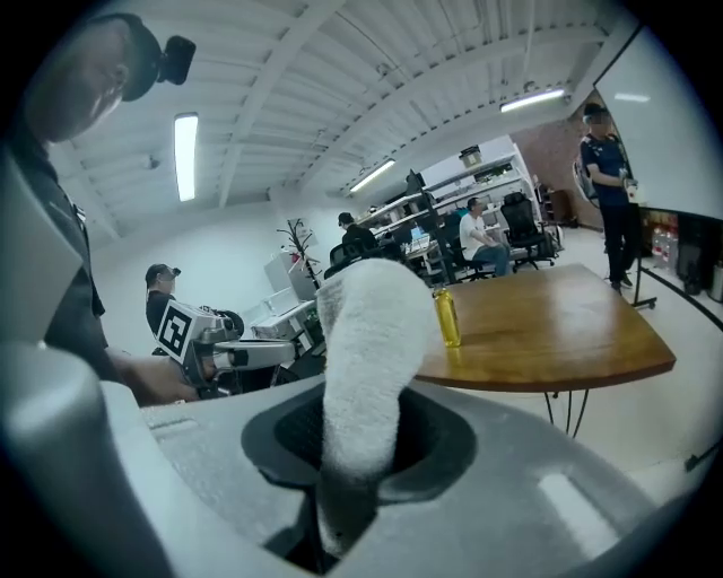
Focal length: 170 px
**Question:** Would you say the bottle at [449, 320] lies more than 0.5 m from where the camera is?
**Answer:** nope

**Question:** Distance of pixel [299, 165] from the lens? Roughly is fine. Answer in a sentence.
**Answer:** Pixel [299, 165] sits about 2.5 m away.

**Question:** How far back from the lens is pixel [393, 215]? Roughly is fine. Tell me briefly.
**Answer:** 3.8 m.

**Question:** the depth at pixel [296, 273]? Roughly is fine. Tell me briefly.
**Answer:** Looks like 2.4 m.

